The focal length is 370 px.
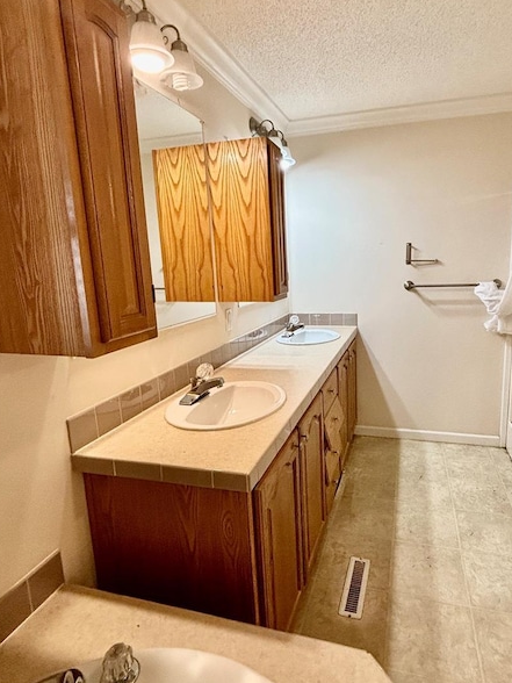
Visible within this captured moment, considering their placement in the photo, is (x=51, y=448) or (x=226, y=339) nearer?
(x=51, y=448)

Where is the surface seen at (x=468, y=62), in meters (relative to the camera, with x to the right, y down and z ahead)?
(1.11, -1.44, 1.77)

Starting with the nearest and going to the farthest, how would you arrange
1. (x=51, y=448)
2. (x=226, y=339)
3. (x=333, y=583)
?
(x=51, y=448) → (x=333, y=583) → (x=226, y=339)

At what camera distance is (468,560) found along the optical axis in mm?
1683

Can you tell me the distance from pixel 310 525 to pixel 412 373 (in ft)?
5.08

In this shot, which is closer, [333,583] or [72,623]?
[72,623]

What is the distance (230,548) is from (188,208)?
4.56ft

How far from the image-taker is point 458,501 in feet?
6.85

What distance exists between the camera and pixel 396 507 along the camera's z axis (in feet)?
6.89

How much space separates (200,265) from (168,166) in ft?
1.43

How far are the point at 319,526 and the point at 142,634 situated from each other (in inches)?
42.6

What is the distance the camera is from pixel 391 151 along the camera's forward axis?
2.48 m

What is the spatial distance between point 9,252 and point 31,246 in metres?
0.05

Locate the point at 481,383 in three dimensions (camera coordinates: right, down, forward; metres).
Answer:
(1.66, 0.31, 2.54)

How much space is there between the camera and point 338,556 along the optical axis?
1.80 metres

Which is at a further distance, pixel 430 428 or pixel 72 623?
pixel 430 428

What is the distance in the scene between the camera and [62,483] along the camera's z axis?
3.70ft

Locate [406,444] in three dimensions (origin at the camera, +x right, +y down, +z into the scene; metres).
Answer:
(1.18, 0.79, 2.76)

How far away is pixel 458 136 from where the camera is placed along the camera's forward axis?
2307mm

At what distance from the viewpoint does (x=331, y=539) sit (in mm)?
1923

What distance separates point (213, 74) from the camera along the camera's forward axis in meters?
1.87

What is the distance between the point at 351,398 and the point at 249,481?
6.16 feet

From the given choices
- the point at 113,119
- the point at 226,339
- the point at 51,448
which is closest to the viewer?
the point at 113,119
